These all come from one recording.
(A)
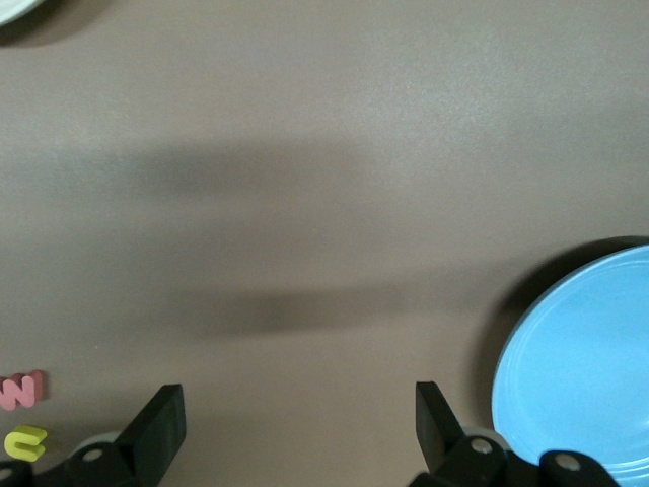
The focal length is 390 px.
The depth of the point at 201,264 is 0.26 metres.
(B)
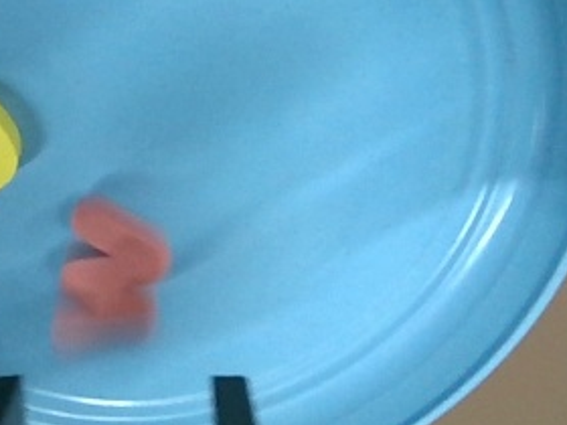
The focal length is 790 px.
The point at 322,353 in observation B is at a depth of 0.22 metres.
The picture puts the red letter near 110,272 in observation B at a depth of 0.19 metres.
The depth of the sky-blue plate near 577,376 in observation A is 0.27 metres.
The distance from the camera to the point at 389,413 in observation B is 0.22 metres.
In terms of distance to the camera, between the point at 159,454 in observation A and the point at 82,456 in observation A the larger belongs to the point at 159,454 in observation A.
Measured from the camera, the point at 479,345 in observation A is 0.27 metres away.
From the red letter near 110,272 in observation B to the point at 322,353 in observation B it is 0.06 metres.
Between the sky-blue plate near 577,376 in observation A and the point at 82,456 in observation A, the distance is 0.29 metres.
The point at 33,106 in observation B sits 0.17 metres from the camera.
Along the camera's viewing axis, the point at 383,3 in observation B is 0.17 metres out.
